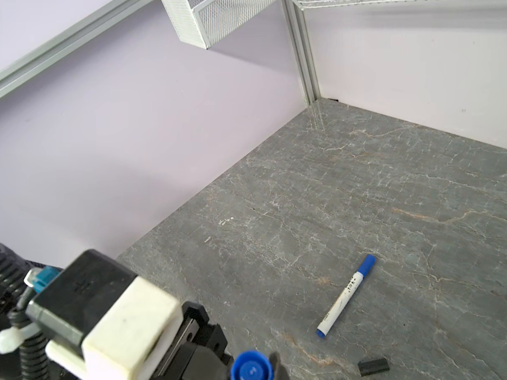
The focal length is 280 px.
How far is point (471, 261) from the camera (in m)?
0.377
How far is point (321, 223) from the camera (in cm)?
51.6
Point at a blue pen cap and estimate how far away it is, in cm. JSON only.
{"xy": [250, 372], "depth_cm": 8.4}
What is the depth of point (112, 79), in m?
0.572
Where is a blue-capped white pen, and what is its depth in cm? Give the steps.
Position in the image: (334, 312)
Opposite edges: (318, 335), (372, 255)
Span in the image = sqrt((372 - 318)^2 + (335 - 255)^2) = 97 px
True span ≈ 13.8 cm
Depth = focal length * true span / span in the image = 280 * 13.8 / 97 = 39.8 cm
